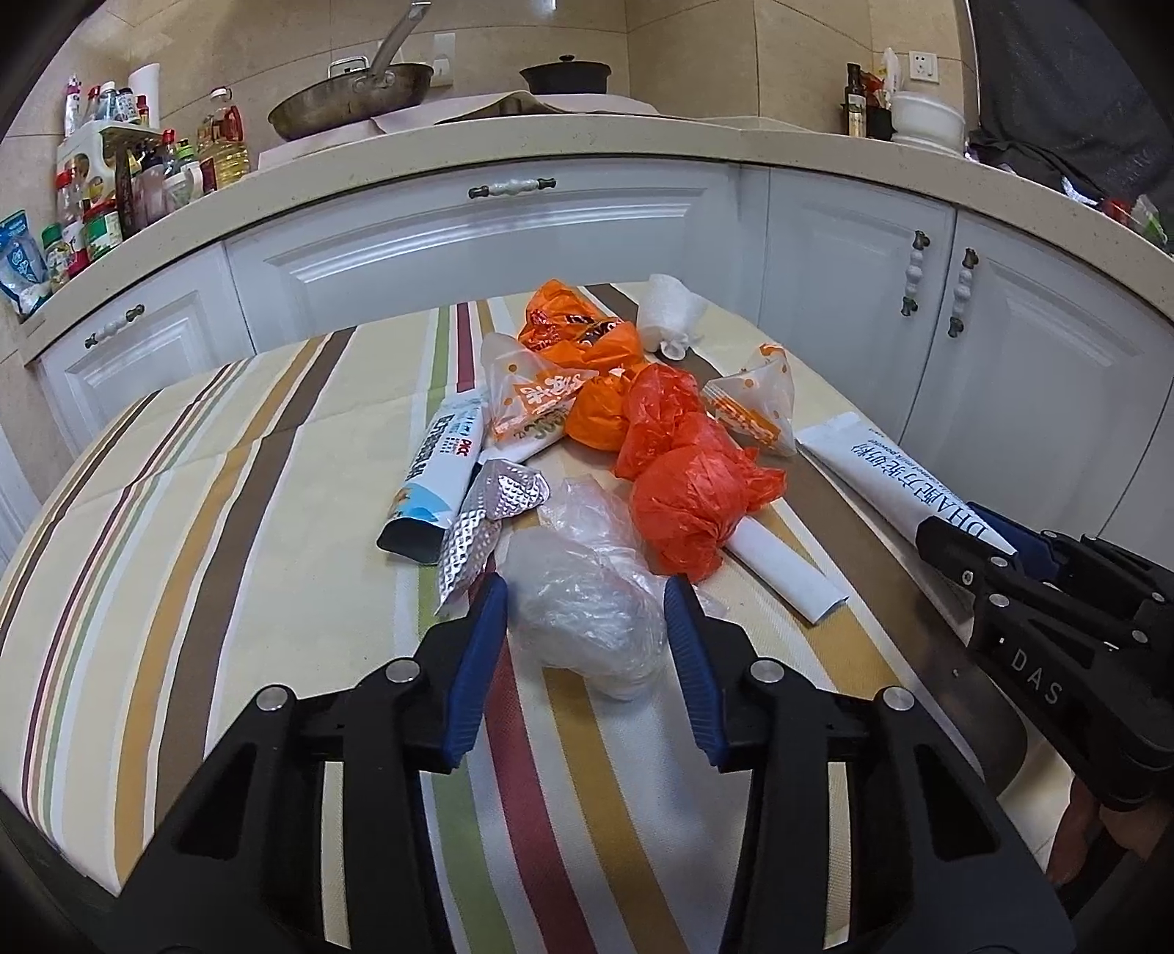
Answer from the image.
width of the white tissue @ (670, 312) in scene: 4.2 centimeters
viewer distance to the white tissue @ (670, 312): 29.8 centimeters
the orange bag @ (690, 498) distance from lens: 14.1 centimeters
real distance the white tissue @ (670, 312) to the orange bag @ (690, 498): 19.9 centimeters
